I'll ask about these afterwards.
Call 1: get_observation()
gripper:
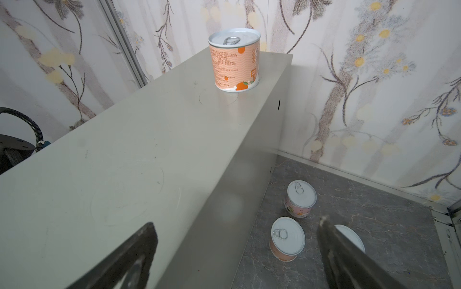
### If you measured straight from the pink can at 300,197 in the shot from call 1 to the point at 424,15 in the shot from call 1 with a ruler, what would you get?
~422 mm

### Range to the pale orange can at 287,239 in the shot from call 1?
Somewhere near 369 mm.

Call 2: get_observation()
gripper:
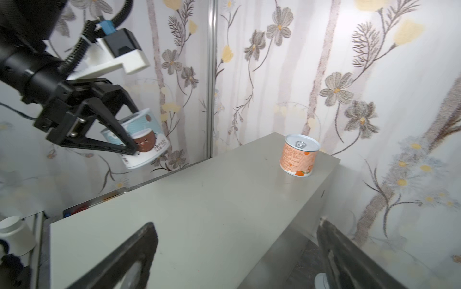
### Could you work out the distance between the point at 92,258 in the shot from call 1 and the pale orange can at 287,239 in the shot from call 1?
It comes to 360 mm.

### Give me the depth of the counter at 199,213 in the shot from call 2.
Around 250 mm.

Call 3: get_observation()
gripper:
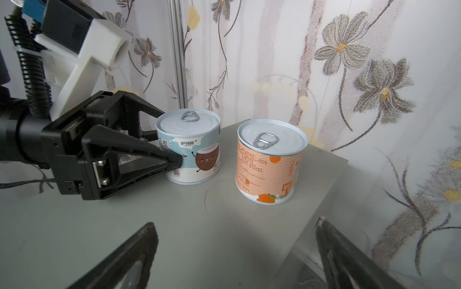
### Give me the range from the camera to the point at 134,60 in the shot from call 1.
Approximately 726 mm.

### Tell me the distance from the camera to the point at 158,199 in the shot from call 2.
264 mm from the camera.

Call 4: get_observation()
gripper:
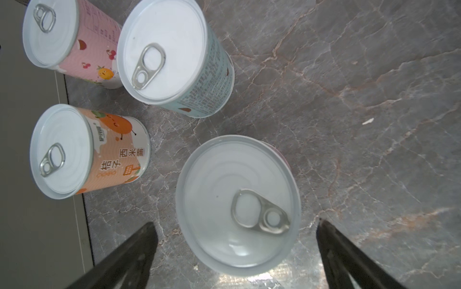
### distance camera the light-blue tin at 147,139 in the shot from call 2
247 mm from the camera.

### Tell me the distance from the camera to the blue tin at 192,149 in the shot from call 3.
I'd estimate 175 mm.

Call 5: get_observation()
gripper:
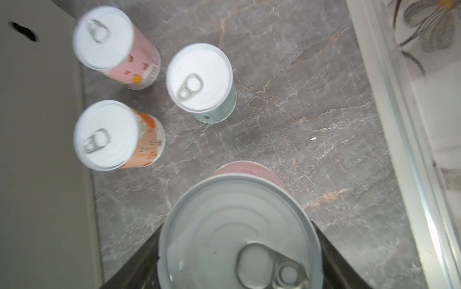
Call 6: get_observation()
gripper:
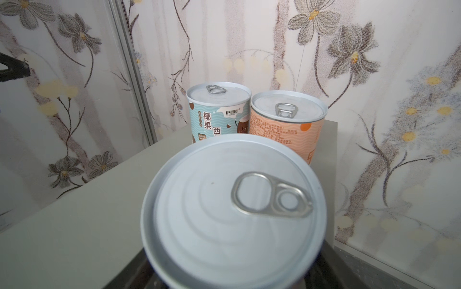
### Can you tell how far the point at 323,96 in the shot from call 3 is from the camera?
About 361 mm from the camera.

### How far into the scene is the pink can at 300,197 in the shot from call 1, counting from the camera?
It's roughly 433 mm from the lens.

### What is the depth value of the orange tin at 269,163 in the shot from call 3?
Around 153 mm.

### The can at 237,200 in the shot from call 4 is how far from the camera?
The camera is 96 mm from the can at 237,200 in the shot from call 4.

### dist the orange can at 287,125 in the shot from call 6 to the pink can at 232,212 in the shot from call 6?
approx 90 mm

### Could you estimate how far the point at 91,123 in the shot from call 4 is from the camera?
135 mm or so.

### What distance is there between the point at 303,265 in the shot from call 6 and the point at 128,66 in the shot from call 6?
My estimate is 757 mm.

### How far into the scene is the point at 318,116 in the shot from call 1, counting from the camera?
Maybe 507 mm.

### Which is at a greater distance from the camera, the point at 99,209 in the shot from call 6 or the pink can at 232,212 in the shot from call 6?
I'd go with the point at 99,209 in the shot from call 6.

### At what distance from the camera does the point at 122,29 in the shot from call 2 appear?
It's 206 mm away.

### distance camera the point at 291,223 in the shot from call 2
It's 255 mm away.

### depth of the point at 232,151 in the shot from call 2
Roughly 419 mm.

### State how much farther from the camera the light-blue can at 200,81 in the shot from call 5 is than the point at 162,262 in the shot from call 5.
The light-blue can at 200,81 in the shot from call 5 sits 113 mm further back.

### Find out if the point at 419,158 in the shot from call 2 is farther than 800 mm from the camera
No.

